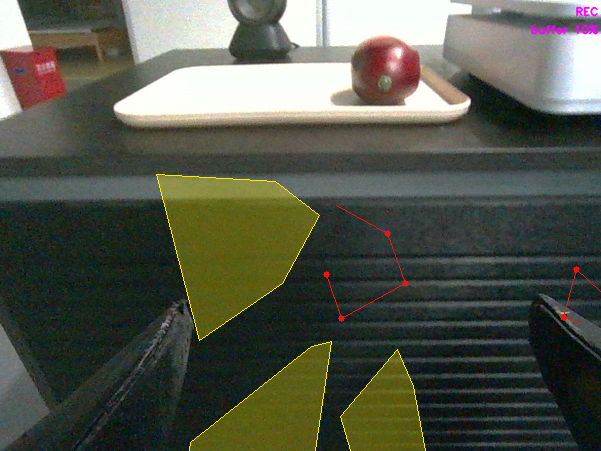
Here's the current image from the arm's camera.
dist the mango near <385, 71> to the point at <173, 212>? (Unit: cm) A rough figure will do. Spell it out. twenty centimetres
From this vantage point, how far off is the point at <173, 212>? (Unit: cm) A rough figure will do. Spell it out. thirty-one centimetres
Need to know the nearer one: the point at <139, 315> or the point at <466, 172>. the point at <466, 172>
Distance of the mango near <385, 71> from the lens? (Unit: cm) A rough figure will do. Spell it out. thirty-four centimetres
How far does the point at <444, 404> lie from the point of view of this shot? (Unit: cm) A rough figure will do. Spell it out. thirty-nine centimetres
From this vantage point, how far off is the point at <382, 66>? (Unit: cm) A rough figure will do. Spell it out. thirty-four centimetres
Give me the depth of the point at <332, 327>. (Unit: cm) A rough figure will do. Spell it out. thirty-five centimetres
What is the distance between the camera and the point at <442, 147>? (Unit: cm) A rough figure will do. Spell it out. twenty-nine centimetres
